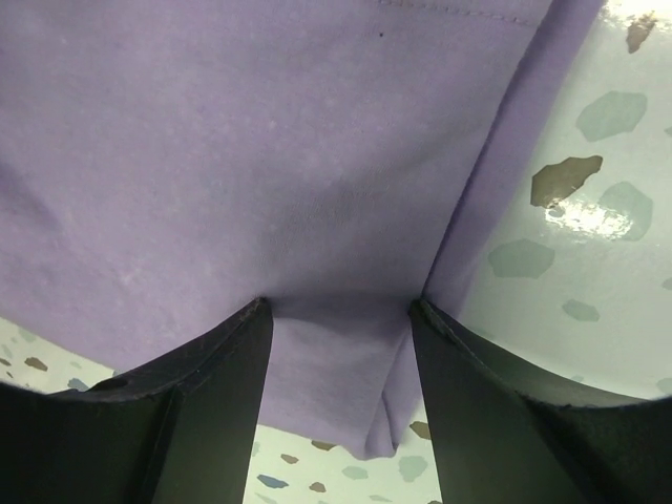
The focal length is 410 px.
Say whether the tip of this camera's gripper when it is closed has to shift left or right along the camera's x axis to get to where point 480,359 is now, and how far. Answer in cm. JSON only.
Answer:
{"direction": "right", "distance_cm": 3.1}

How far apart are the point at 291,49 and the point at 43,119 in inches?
4.22

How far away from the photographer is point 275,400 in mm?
182

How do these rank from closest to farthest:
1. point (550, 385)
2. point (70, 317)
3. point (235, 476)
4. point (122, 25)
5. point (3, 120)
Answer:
point (550, 385) → point (235, 476) → point (122, 25) → point (3, 120) → point (70, 317)

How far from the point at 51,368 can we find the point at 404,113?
27.0cm

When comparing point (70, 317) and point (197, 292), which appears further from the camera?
point (70, 317)

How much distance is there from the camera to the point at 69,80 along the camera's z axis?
0.14 metres

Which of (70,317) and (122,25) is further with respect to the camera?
(70,317)

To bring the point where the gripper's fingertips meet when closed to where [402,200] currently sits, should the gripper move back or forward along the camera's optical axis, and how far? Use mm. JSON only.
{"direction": "back", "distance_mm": 26}

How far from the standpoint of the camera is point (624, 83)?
4.02 inches

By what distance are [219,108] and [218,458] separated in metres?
0.10

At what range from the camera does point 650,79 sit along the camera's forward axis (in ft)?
0.33

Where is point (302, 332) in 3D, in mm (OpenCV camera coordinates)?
(-16, 29, 162)

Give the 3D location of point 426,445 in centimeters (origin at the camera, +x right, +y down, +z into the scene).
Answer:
(3.7, 8.5, 18.7)

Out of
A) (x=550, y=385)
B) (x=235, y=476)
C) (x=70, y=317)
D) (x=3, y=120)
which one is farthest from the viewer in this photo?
(x=70, y=317)

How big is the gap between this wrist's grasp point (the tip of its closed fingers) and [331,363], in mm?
30

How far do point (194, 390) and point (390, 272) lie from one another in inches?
3.03

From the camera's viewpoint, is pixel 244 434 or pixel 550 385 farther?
pixel 244 434

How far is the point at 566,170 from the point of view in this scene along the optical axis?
0.12 metres

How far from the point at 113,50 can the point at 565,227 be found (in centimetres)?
15.2

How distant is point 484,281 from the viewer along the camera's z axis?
139 mm

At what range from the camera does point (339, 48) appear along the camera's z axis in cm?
10.7

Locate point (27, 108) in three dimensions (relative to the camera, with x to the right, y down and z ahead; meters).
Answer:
(-0.119, -0.056, 0.153)

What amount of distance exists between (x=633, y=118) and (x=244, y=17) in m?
0.10

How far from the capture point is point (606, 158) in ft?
0.36

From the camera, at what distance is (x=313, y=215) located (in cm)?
13.1

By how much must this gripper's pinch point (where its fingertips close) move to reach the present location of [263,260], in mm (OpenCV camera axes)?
(-27, -17, -5)
